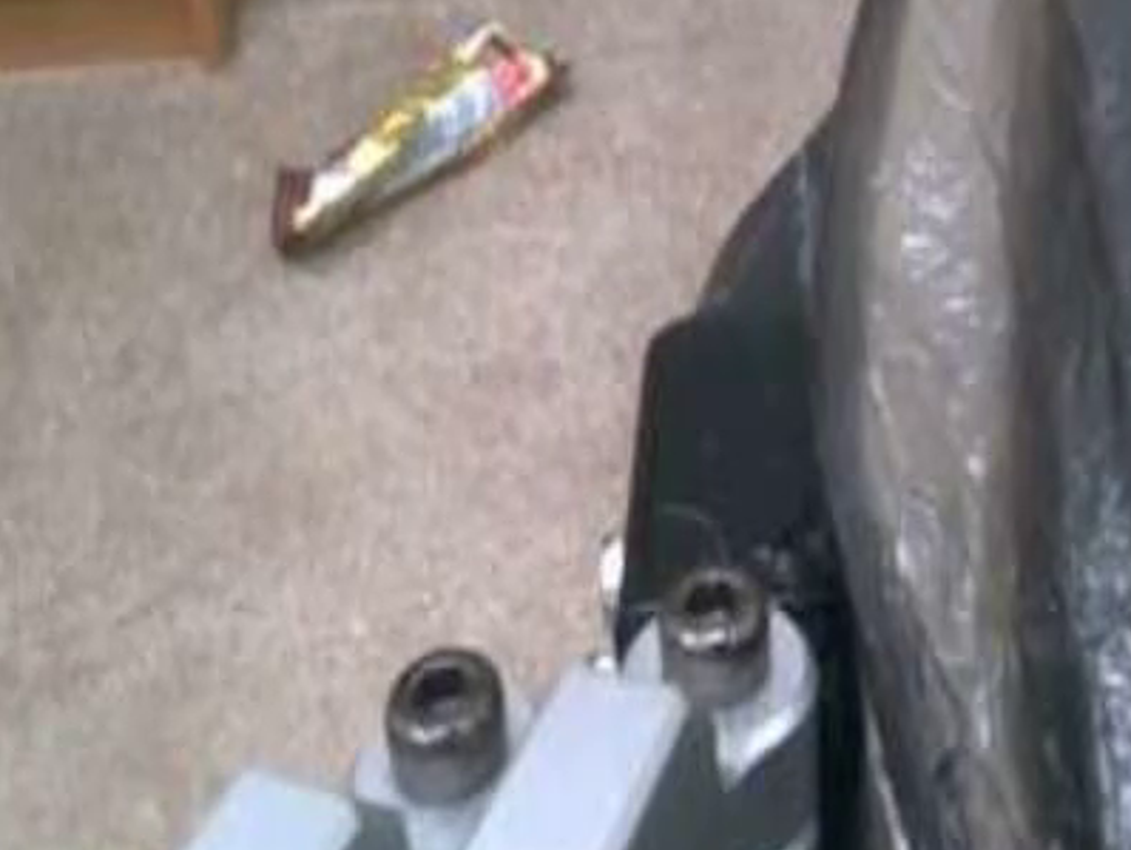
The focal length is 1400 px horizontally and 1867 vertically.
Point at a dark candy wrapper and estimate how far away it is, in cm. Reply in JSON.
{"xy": [419, 135], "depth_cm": 85.5}
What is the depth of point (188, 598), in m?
0.673
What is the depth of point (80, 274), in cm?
80.6
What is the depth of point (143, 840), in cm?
59.4
